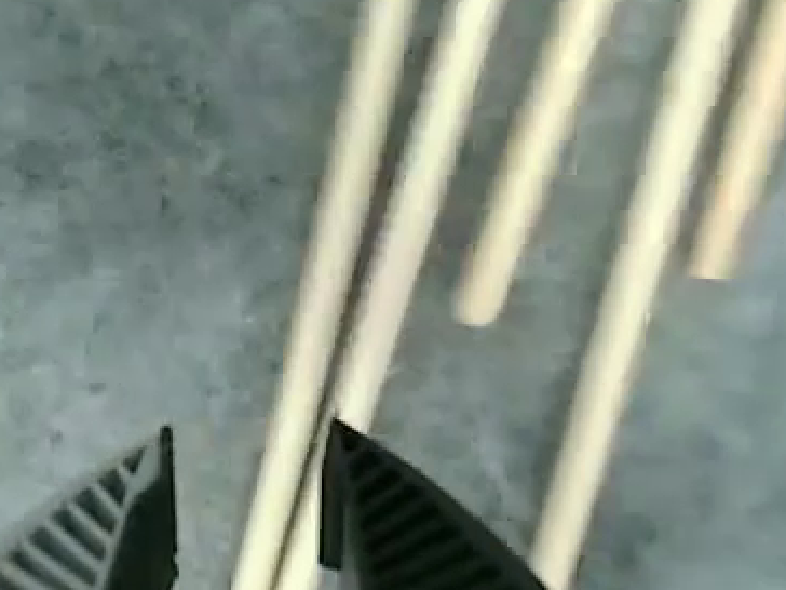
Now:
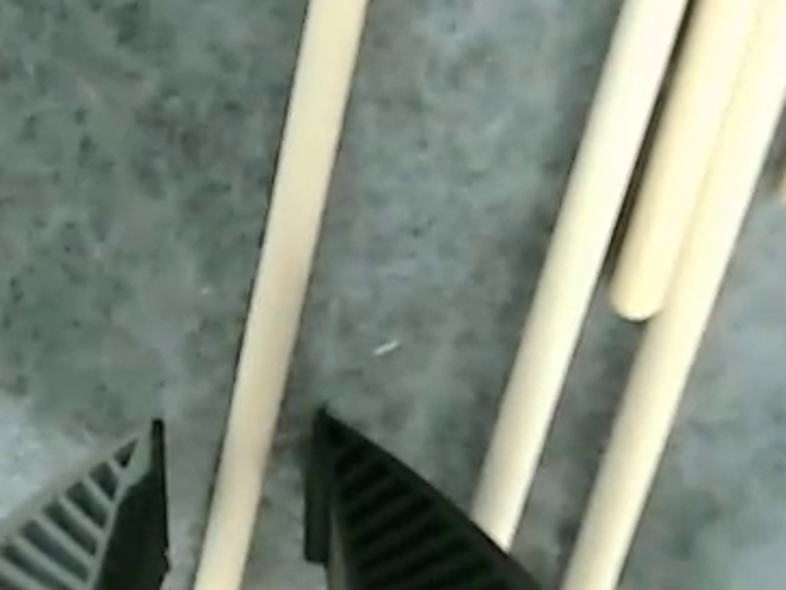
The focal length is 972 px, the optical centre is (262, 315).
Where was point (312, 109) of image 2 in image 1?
[337, 183]
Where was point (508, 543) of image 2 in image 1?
hidden
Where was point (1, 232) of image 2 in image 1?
[97, 263]
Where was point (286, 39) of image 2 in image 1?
[322, 133]
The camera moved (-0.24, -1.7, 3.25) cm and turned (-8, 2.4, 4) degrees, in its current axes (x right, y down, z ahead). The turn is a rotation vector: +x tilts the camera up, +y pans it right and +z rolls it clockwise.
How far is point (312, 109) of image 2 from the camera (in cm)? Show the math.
Same point in image 1: (337, 183)
Lens distortion: small
Corrected for the turn = (337, 183) rotated by (8, -2.4, -4) degrees = (283, 38)
Parallax in y = 38 - 109 = -71 px
Pixels from centre = 38 - 315 = -277 px
Depth = (focal length · move down - pixels from centre · move ahead) / parallax = (972 · (-1.7) - (-277) · 3.25) / (-71) = (-1652.4 - (-900.25)) / (-71) = -752.15 / (-71) = 10.6 cm
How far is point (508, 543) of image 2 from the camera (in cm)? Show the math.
Same point in image 1: hidden, so can't triangulate
Depth ≈ 12.3 cm
